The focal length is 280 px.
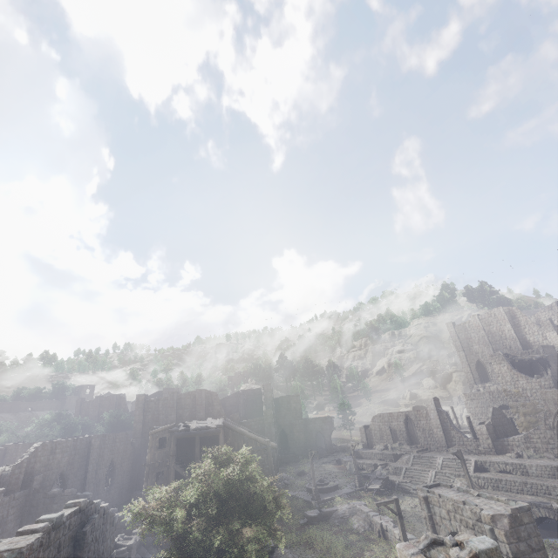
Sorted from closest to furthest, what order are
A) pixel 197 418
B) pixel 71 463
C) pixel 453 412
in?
pixel 71 463
pixel 197 418
pixel 453 412

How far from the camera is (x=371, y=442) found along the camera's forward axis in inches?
1806

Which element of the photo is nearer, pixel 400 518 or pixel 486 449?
pixel 400 518

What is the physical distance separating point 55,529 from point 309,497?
28.6 m

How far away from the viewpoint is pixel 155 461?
26344mm

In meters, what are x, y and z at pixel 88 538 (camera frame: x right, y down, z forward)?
(-8.80, 11.98, 12.88)

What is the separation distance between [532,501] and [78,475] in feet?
139

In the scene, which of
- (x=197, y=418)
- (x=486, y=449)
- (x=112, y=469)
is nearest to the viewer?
(x=486, y=449)

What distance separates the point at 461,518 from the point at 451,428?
2418cm

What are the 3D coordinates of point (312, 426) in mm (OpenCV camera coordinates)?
(6456, 28421, 53656)

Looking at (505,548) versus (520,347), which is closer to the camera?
(505,548)

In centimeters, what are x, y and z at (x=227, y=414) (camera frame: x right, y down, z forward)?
(-919, 2442, 5025)

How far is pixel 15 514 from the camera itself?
21875 mm

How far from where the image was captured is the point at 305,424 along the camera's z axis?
5391 cm

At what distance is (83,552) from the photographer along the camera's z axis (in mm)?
12422

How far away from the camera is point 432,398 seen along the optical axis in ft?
124

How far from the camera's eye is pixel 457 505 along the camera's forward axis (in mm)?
15656

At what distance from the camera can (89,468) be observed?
3053 centimetres

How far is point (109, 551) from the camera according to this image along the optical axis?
16391 millimetres

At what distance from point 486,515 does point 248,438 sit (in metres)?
22.0

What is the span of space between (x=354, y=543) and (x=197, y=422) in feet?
56.9

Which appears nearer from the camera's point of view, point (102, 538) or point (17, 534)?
point (17, 534)

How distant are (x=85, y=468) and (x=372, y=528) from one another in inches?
1175
